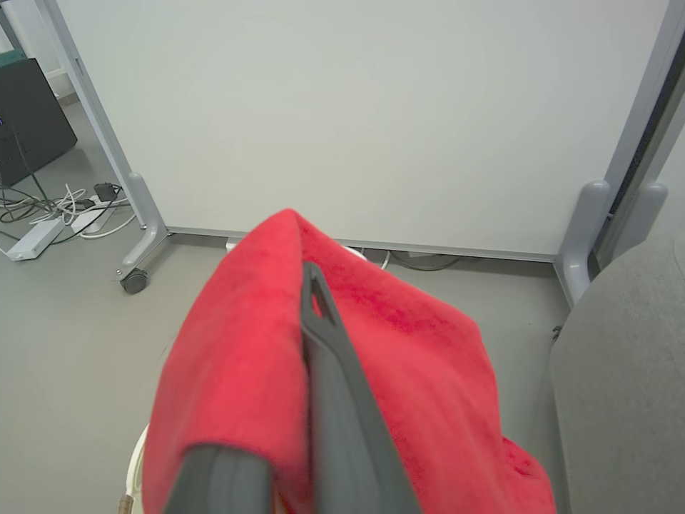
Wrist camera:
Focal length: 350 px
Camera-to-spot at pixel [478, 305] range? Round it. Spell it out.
seventy-three centimetres
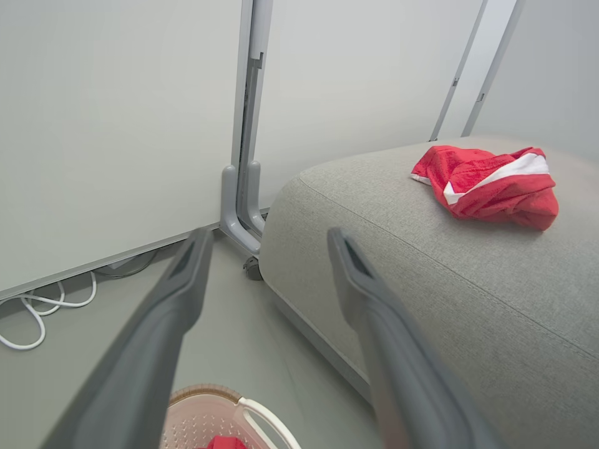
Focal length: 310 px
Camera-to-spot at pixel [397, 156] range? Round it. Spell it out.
sixty-two centimetres
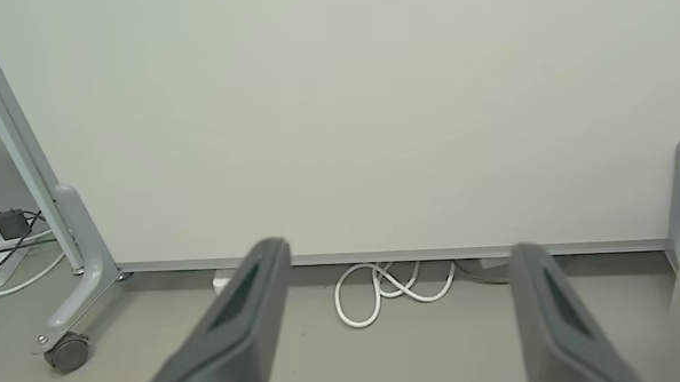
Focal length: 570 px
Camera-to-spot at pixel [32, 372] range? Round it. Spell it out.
ninety-three centimetres
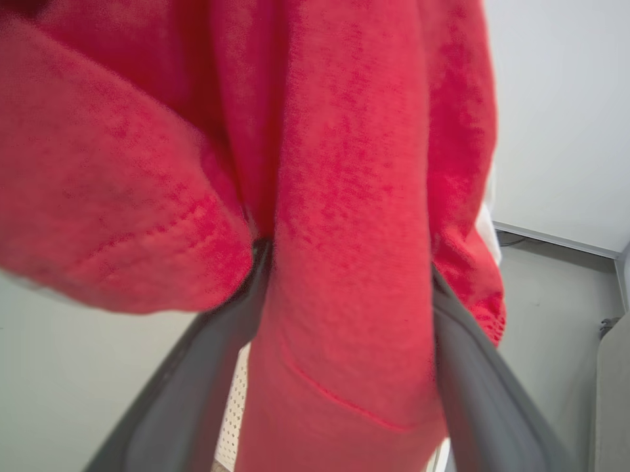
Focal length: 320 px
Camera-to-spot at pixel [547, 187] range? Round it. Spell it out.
fifty-seven centimetres
